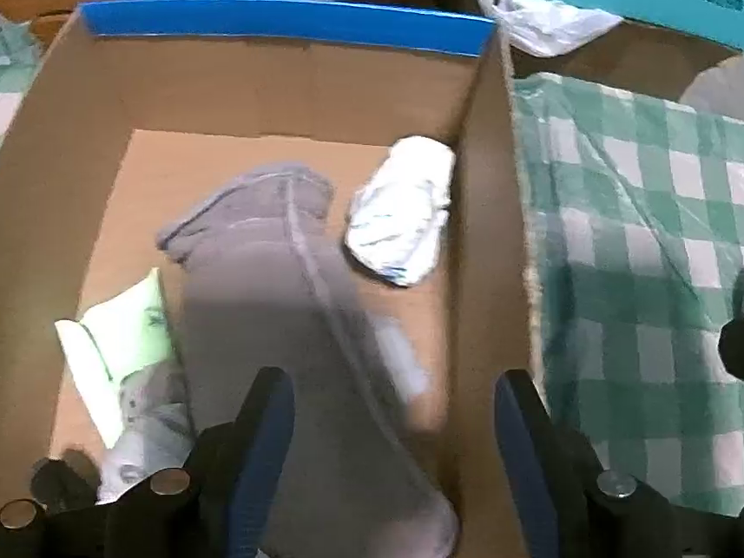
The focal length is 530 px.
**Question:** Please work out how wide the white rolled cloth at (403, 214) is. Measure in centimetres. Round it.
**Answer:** 5 centimetres

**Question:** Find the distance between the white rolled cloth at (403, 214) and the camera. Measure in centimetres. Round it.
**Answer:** 26 centimetres

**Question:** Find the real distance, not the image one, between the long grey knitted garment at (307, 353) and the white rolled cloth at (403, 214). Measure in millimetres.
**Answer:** 81 millimetres

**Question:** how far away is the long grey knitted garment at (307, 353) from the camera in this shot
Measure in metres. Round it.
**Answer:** 0.23 metres

